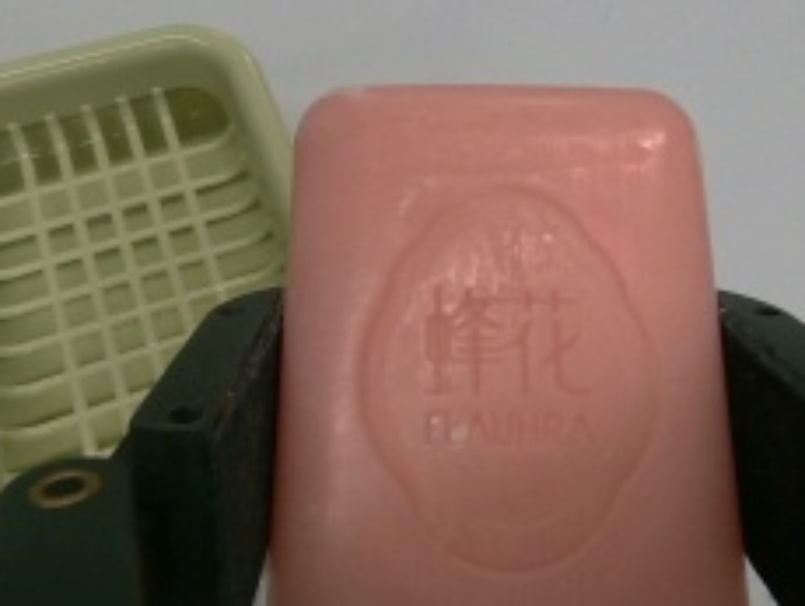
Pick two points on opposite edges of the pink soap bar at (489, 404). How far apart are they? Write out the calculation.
Real size ≈ 4.8 cm
Edge pixels: (281, 404), (722, 404)
Size in pixels = 722 - 281 = 441 px
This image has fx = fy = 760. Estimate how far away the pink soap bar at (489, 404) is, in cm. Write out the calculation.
Distance from the camera = focal length * real size / size in pixels = 760 * 4.8 / 441 = 8.3 cm
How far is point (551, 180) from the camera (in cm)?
8.6
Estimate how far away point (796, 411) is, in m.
0.075
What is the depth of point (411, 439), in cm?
7.9
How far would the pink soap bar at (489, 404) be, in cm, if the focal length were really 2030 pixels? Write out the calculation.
Distance from the camera = focal length * real size / size in pixels = 2030 * 4.8 / 441 = 22.1 cm
